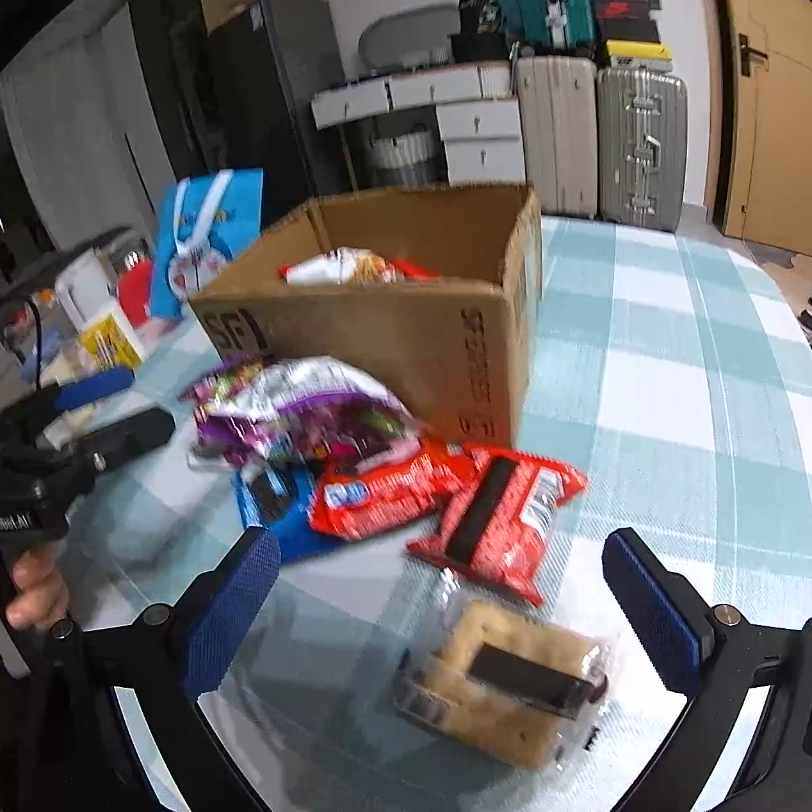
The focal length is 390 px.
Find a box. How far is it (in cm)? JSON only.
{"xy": [453, 342], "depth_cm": 18.6}
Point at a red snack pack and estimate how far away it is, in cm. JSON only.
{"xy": [360, 501], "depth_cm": 19.1}
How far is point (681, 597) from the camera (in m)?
0.07
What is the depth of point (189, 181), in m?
0.53
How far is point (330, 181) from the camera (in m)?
2.20
